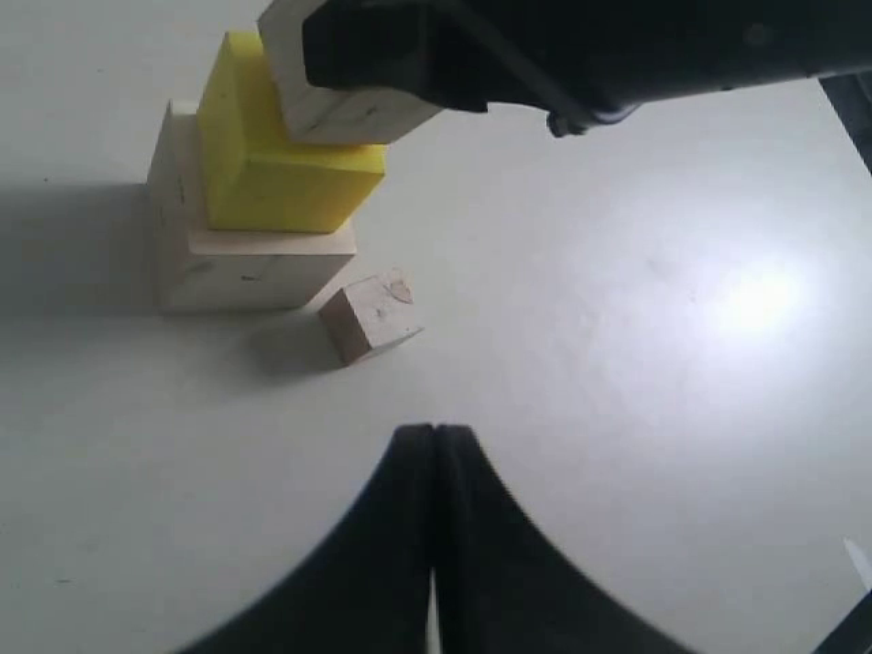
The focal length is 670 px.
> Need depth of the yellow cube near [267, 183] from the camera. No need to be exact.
27 cm.
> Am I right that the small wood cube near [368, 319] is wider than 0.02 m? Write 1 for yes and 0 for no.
1
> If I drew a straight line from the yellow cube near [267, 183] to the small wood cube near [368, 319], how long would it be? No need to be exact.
12 cm.
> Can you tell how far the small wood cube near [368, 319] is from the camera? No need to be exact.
37 cm.
